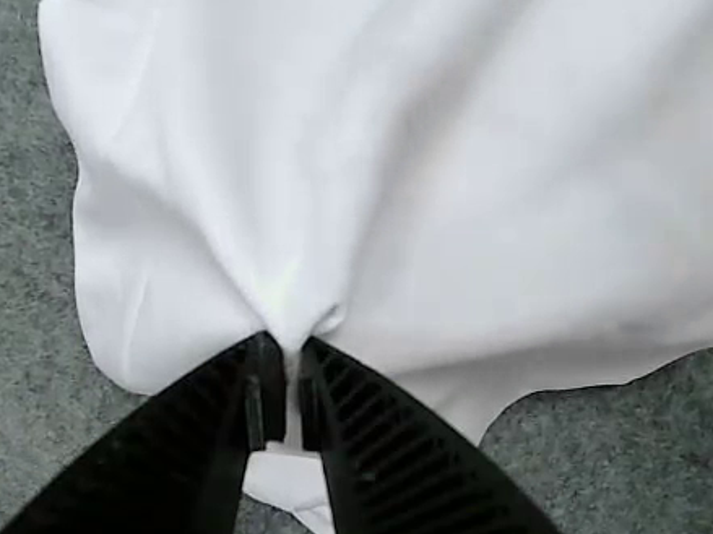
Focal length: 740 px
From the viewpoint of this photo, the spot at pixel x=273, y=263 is 14 cm away.
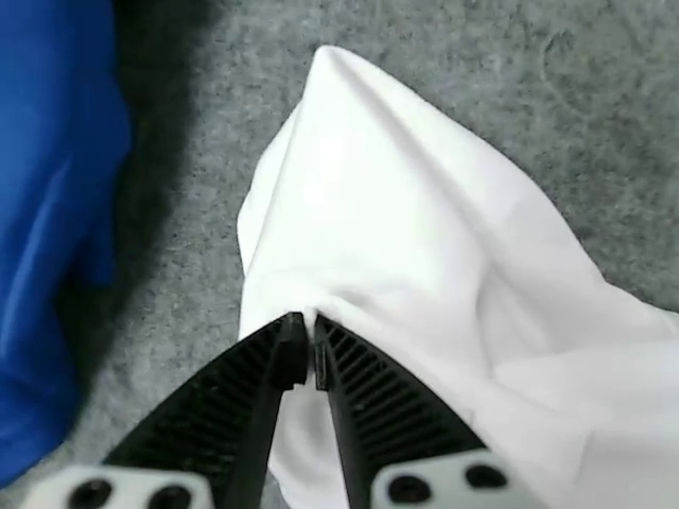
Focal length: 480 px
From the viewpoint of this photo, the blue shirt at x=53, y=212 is 11 cm away.
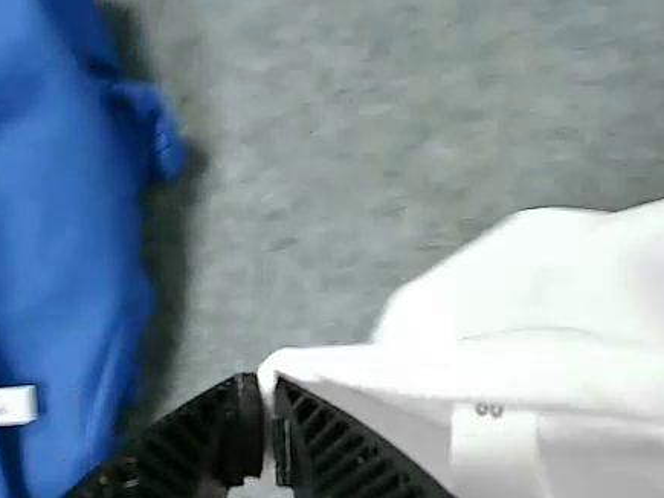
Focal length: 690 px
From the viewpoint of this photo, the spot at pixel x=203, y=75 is 30 cm away.
